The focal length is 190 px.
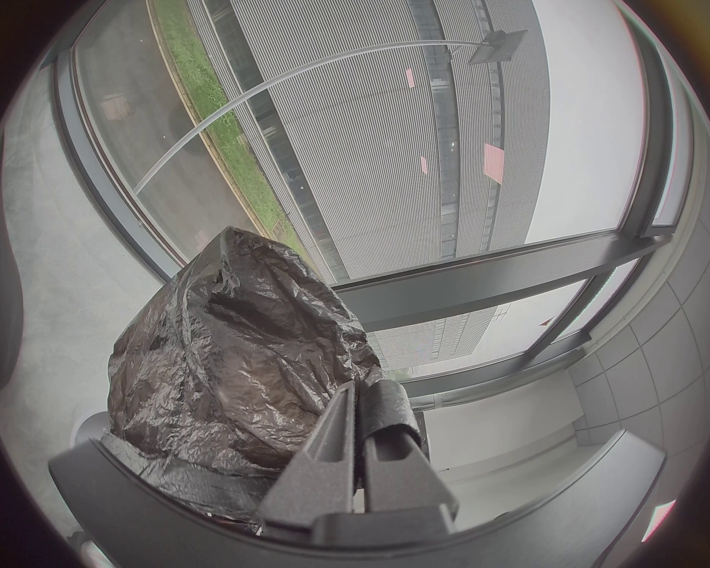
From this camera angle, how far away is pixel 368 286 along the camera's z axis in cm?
64.7

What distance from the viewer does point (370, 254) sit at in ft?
1.872

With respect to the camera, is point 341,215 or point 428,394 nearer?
point 341,215

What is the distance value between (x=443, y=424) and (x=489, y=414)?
506 millimetres

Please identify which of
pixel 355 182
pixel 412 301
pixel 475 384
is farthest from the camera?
pixel 475 384

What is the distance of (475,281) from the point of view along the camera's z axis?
21.04 inches

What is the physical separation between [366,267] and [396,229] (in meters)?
0.152

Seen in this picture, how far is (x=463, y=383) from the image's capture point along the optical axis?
1.521m

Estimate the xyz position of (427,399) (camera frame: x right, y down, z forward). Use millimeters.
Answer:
(724, 1156, 1689)

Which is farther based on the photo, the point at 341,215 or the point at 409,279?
the point at 409,279

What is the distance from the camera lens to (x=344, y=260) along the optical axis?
22.73 inches

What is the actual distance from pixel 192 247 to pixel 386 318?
0.635 meters

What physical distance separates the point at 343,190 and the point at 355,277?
0.913ft

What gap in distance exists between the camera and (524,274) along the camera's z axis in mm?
483

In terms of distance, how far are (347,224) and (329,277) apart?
7.78 inches

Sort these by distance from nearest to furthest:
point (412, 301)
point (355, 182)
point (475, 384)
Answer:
point (355, 182)
point (412, 301)
point (475, 384)

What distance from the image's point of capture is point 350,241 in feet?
1.748

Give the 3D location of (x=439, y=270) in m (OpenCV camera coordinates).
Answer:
(0.275, -0.043, 0.602)

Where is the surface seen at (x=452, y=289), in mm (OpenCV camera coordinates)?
(294, 15, 547)

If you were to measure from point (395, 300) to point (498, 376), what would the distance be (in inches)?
65.79

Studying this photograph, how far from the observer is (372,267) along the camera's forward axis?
1.998 ft

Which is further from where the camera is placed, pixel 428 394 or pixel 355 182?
pixel 428 394

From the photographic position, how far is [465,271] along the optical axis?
0.565 meters
